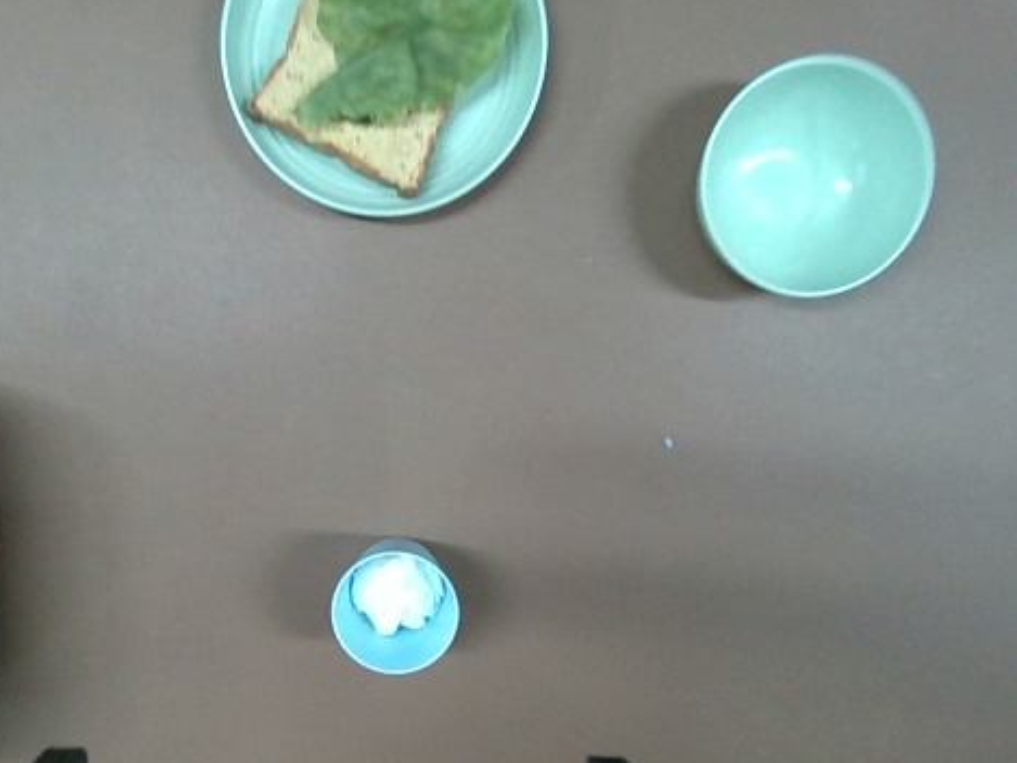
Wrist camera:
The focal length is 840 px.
### open gripper how much for the cup at pixel (400, 653)? (in metres)
~0.084 meters.

### How far does the camera sit from the cup at pixel (400, 653)? (in metres)
~0.534 meters.

